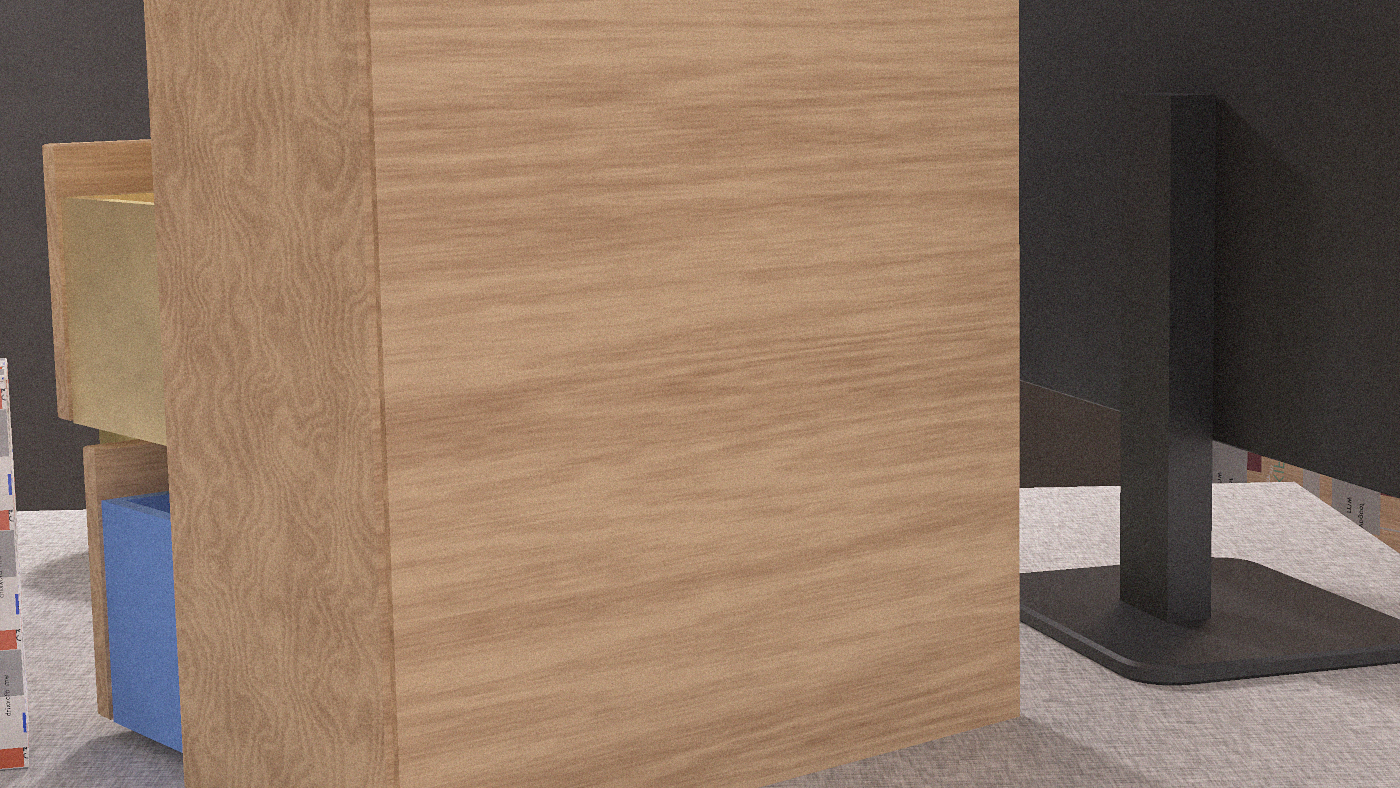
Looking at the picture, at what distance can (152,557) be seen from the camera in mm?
1070

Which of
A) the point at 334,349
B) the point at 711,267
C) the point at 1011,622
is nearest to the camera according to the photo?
the point at 334,349

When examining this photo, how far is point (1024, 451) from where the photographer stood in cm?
466.8

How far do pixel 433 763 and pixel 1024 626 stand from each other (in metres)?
0.466

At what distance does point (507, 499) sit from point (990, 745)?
27.8 centimetres

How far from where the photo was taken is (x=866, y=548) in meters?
1.050

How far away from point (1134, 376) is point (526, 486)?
1.488 feet

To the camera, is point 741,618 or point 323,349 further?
point 741,618

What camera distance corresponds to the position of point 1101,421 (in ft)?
15.636

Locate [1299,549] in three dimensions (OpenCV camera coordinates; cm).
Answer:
(36.3, 9.4, 147.3)

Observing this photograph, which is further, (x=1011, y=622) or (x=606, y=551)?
(x=1011, y=622)

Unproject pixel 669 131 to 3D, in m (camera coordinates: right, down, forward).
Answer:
(-0.012, -0.104, 0.959)

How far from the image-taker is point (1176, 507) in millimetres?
1248

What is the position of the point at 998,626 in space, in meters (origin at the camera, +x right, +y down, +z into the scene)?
(0.136, 0.106, 1.108)

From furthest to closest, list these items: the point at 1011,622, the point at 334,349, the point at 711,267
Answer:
the point at 1011,622, the point at 711,267, the point at 334,349

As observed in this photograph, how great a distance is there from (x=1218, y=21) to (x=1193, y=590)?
0.291 metres

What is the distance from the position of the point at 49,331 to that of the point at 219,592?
2.736 m

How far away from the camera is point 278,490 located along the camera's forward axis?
95.0 centimetres

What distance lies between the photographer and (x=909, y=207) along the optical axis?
3.434 ft

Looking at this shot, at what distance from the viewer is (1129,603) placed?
129.6cm

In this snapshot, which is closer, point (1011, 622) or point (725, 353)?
point (725, 353)

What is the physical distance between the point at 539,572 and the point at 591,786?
0.093 m

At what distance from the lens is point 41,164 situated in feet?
11.756
